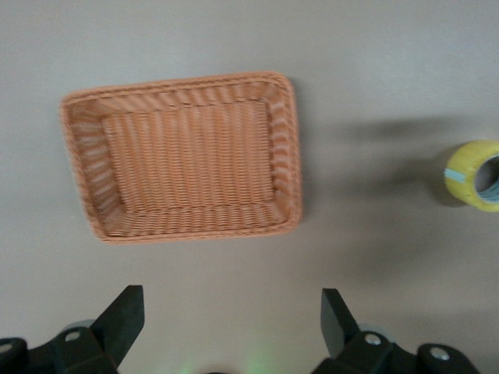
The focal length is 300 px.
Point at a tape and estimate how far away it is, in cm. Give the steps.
Position in the image: (465, 164)
Edges: (471, 142), (471, 205)
Span in the image = 205 - 142 = 63 px
True span ≈ 10.3 cm
Distance = focal length × true span / span in the image = 300 × 10.3 / 63 = 49.0 cm
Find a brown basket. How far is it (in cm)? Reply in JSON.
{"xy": [182, 159], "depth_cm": 51.1}
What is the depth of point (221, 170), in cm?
51.4
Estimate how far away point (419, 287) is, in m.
0.571
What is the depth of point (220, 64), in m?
0.471
